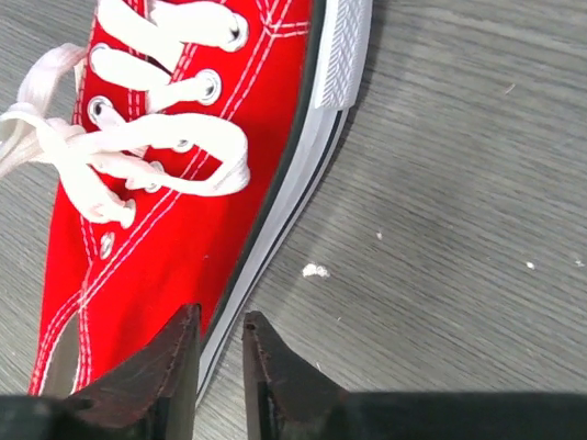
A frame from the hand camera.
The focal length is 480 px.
From where this photo was taken, how far away is the red canvas sneaker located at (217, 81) in cm? Digits only.

13.5

